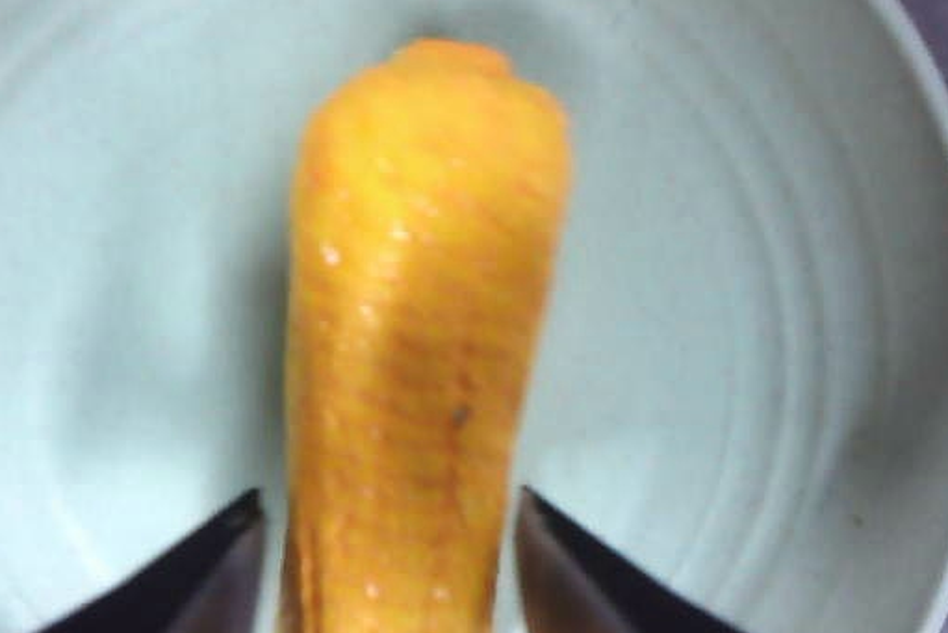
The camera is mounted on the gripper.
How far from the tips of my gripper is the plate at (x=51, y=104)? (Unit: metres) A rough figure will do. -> About 0.08 m.
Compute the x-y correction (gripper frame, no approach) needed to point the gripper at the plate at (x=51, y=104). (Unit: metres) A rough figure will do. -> Left 0.05 m, then up 0.06 m.
